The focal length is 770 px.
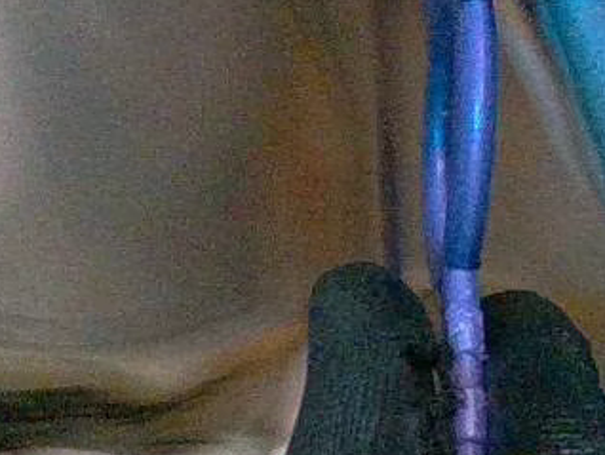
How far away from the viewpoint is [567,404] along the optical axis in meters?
0.067

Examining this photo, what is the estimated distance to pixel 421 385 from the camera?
70mm

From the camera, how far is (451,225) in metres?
0.085

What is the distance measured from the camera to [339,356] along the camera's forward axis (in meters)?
0.074

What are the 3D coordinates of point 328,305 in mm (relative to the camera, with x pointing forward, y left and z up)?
(86, -3, -9)

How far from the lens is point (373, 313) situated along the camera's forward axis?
0.265 ft

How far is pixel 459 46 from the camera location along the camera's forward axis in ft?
0.280

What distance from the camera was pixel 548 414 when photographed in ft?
0.217

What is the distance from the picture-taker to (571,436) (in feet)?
0.209

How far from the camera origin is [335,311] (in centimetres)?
8.3
